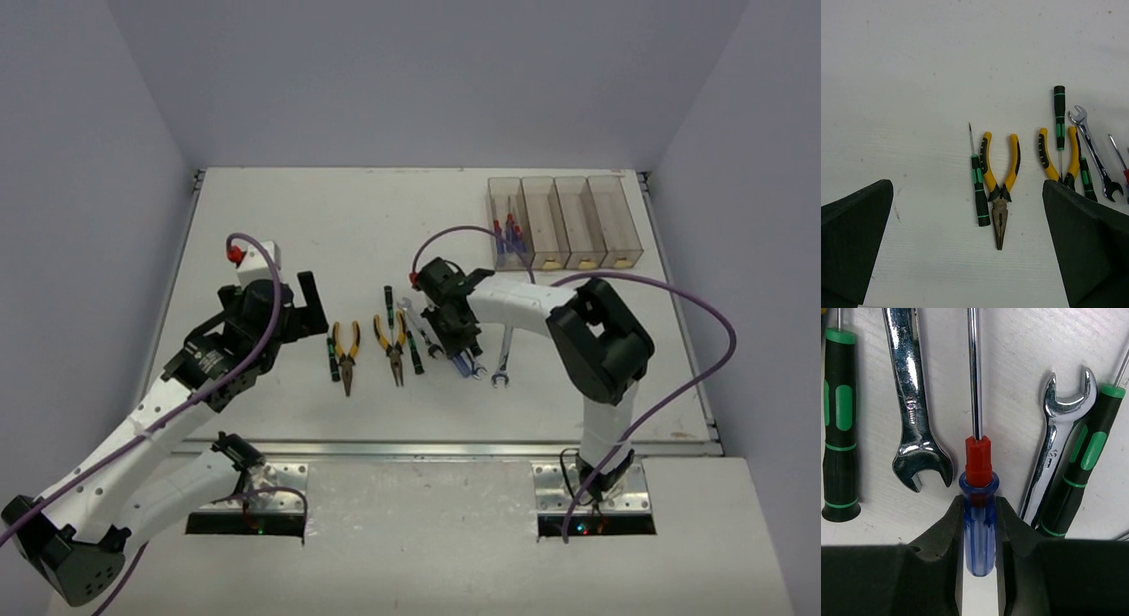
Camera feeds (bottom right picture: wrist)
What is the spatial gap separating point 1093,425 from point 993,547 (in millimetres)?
88

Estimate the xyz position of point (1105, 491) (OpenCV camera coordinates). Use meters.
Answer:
(0.078, 0.018, 0.147)

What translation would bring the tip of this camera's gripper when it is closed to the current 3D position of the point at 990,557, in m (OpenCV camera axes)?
(0.007, 0.033, 0.003)

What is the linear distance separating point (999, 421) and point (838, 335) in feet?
0.24

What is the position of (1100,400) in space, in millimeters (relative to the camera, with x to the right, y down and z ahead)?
(56, -28, 111)

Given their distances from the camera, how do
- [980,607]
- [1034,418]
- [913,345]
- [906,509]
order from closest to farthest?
[913,345]
[1034,418]
[906,509]
[980,607]

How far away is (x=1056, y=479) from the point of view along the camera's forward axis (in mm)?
141

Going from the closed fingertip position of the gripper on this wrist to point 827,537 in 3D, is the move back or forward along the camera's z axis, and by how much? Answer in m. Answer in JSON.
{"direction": "forward", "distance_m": 0.024}

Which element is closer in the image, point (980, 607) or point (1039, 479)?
point (1039, 479)

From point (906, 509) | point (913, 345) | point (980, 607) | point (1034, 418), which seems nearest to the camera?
point (913, 345)

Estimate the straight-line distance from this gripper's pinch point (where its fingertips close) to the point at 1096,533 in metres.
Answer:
0.09

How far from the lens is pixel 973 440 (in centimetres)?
11.8

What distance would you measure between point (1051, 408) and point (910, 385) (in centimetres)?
6.3

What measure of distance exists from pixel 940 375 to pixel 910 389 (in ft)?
0.05

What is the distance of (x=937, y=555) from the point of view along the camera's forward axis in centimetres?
7.1

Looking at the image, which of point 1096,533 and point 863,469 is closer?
point 863,469

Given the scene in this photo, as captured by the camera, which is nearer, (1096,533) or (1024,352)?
(1024,352)

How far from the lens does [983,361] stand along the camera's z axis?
107mm

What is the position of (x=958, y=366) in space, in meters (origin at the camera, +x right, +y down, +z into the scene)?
(-0.007, -0.041, 0.109)

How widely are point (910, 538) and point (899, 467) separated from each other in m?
0.06

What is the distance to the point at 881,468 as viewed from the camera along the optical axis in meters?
0.14

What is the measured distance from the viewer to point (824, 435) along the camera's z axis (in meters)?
0.13

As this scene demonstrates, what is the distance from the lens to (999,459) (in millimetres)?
135

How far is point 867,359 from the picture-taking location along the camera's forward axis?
0.354 feet

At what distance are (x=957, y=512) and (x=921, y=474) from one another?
0.118 ft

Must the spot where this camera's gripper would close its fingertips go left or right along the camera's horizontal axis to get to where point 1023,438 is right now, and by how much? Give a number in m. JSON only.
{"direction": "right", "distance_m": 0.022}

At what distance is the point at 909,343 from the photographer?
10.1 cm
